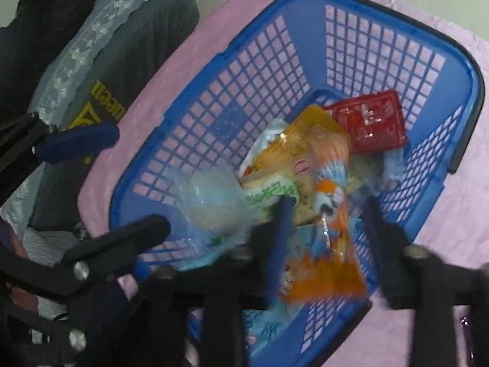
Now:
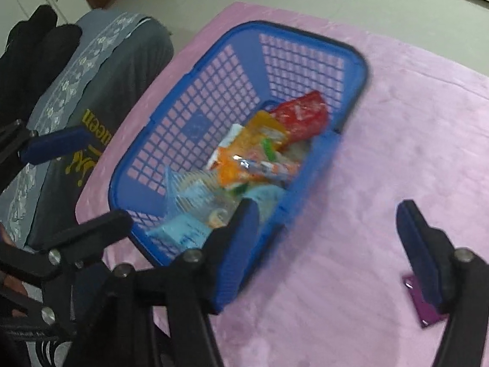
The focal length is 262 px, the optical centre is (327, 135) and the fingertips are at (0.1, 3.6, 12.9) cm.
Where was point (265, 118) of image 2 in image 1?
[319, 115]
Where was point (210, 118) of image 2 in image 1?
[248, 112]
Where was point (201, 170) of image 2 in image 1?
[232, 178]
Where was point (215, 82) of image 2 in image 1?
[258, 65]
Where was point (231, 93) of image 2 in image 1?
[277, 80]
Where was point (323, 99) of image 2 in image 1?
[400, 101]
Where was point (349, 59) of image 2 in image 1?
[457, 60]
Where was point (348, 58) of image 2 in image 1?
[454, 58]
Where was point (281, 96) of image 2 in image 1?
[339, 87]
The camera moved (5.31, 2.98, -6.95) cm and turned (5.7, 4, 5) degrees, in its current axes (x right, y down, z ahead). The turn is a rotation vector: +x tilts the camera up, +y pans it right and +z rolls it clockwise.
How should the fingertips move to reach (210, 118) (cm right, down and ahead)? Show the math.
Same point in image 1: (248, 112)
Lens distortion: small
With the camera's turn undone = (248, 112) rotated by (-5.7, -4, -5) degrees = (227, 146)
Parallax in y = 146 - 118 = 28 px
Pixels from centre = 146 - 135 = 11 px
Depth = (focal length * move down - pixels from centre * move ahead) / parallax = (262 * 2.98 - 11 * (-6.95)) / 28 = (780.76 - (-76.45)) / 28 = 857.21 / 28 = 30.6 cm
Right of the camera: about -14.6 cm
Down from the camera: about -2.1 cm
Offset = (right, down, depth) - fingertips = (-14.6, -2.1, 30.6) - (0.1, 3.6, 12.9) = (-14.7, -5.7, 17.7) cm
Is that point where the fingertips would close? no
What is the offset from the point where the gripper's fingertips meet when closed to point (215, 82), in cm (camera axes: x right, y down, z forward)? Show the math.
Same point in image 1: (258, 65)
Lens distortion: too large to triangulate
Depth: about 28.5 cm
Right of the camera: about -13.2 cm
Down from the camera: about -6.2 cm
Offset = (right, down, depth) - fingertips = (-13.2, -6.2, 28.5) - (0.1, 3.6, 12.9) = (-13.3, -9.8, 15.6) cm
Is that point where the fingertips would close? no
